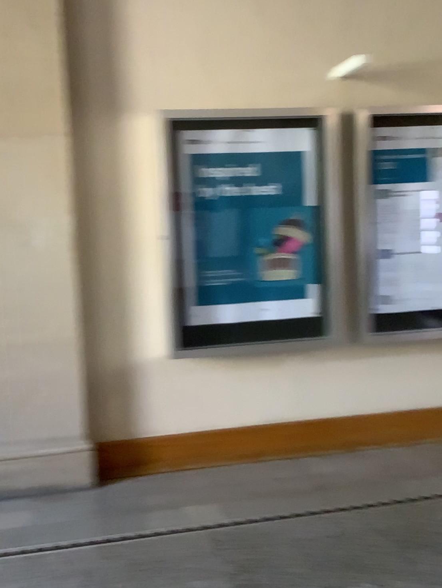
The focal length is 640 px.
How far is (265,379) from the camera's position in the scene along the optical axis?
4205mm

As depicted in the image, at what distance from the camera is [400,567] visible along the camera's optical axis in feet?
9.52

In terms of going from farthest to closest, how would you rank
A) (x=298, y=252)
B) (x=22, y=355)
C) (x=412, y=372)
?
(x=412, y=372) > (x=298, y=252) > (x=22, y=355)

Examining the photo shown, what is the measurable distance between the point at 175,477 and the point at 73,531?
30.9 inches

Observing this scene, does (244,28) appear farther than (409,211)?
No

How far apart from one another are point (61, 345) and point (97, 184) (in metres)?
0.98

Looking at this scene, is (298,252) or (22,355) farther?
(298,252)

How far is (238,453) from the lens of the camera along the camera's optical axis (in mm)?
4145

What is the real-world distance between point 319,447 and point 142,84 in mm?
2566

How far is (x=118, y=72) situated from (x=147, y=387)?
192 cm

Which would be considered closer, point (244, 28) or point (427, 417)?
point (244, 28)

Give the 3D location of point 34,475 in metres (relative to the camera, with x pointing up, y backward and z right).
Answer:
(-1.04, -3.75, -1.08)

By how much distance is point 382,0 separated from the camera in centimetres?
405

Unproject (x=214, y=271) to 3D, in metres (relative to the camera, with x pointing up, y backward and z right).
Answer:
(0.14, -3.95, -0.04)

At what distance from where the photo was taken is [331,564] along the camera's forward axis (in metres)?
2.94

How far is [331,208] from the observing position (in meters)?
4.12

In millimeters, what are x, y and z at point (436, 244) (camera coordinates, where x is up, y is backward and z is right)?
(330, -4247, 1418)

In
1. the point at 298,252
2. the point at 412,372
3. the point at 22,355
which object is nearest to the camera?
the point at 22,355

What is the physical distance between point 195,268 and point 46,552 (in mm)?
1744

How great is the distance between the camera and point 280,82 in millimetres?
3976

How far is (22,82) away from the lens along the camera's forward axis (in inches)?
138

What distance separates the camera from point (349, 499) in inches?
140

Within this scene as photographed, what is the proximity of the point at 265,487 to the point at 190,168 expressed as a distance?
1.91 m
